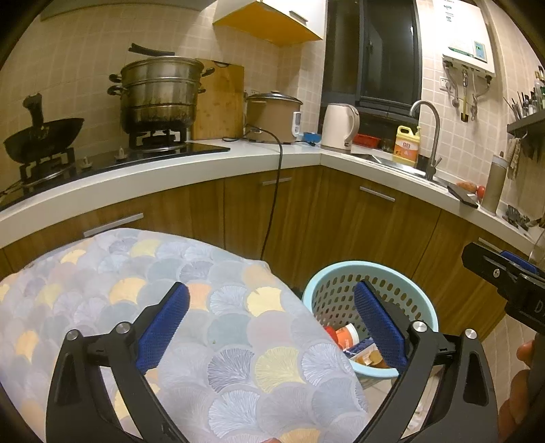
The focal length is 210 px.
Input: Verify: the fan-patterned cloth seen at (238, 340) has smaller depth from the camera than the basket seen at (340, 293). (Y/N)
Output: Y
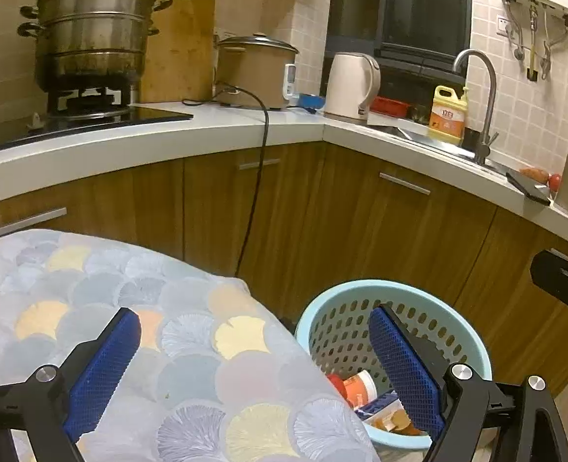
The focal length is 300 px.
Input: Verify: pixel (121, 186) has smaller depth from the camera than the fan-patterned cloth seen at (69, 296). (Y/N)
Output: N
